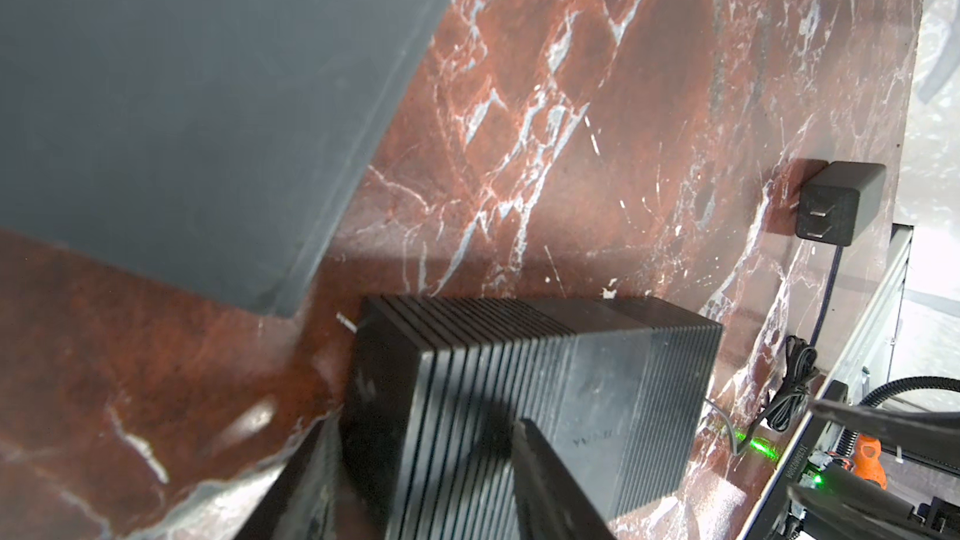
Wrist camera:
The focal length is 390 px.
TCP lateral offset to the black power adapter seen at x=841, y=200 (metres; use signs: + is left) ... -0.25
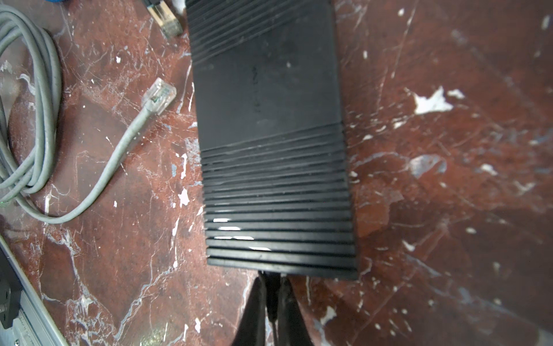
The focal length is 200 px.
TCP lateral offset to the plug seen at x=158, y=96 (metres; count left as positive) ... 0.07
